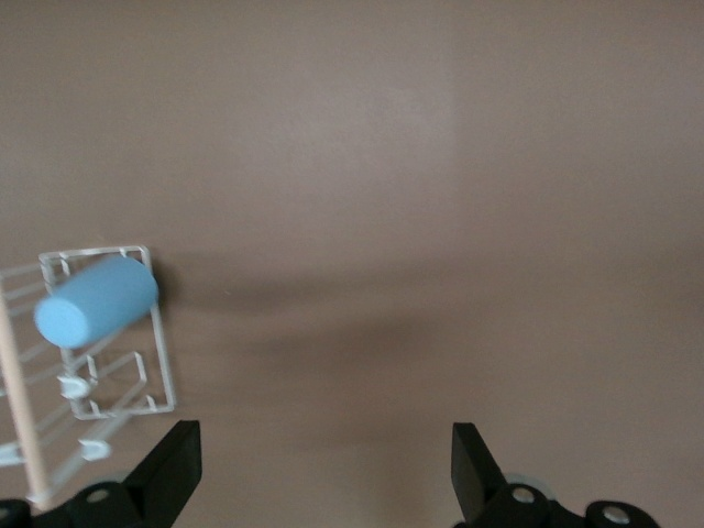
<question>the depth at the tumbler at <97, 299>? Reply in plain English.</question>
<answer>The depth is 0.427 metres.</answer>
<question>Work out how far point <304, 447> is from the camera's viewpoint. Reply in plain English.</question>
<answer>Close to 0.607 metres.</answer>
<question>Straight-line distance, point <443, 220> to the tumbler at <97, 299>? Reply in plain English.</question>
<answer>Close to 0.404 metres.</answer>
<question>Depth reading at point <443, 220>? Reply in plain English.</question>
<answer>Maybe 0.549 metres.</answer>
